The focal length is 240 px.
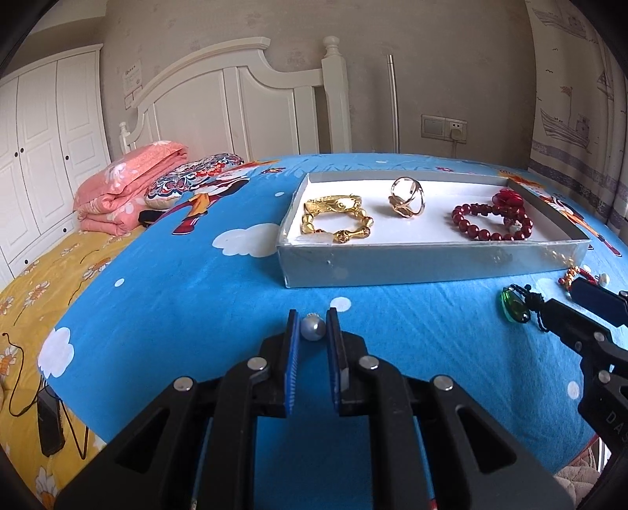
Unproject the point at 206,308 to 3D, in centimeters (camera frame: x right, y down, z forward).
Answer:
(-7.3, 3.4, 15.2)

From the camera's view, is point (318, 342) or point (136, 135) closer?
point (318, 342)

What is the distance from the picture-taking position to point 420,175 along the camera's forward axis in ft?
0.885

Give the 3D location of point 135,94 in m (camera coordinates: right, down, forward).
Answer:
(-1.190, -1.100, 1.001)

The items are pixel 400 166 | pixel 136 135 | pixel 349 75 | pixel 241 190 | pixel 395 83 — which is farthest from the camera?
pixel 136 135

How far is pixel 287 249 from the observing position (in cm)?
14.3

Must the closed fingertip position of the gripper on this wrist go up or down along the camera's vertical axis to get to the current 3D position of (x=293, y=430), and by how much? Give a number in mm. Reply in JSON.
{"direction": "down", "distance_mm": 39}

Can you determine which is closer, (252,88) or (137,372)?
(137,372)

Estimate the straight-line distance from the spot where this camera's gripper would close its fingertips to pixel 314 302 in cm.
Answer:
2.0

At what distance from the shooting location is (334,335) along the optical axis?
0.097m

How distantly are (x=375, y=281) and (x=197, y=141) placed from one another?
3.963 ft

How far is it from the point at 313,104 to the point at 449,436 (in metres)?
0.943

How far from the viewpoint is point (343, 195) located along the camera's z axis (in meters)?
0.270

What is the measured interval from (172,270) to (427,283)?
0.687ft

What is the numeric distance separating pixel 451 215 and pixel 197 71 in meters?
1.211

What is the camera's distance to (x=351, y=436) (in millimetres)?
80

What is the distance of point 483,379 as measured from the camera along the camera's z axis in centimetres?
8.7

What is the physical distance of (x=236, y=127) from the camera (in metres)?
0.907

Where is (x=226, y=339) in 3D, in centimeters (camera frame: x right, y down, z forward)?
(-5.0, 4.7, 12.9)

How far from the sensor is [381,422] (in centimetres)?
5.2

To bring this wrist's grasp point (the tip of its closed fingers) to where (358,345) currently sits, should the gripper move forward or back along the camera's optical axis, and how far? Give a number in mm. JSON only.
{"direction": "back", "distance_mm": 41}

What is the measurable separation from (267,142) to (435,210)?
85.4cm

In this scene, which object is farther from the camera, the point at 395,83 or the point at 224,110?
the point at 224,110

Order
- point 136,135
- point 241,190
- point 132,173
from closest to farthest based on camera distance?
point 241,190
point 132,173
point 136,135

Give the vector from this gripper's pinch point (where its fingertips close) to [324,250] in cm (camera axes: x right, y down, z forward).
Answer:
(0.7, -4.0, 0.9)

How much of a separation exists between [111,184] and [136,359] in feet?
3.184

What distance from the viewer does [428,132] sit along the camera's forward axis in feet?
2.350
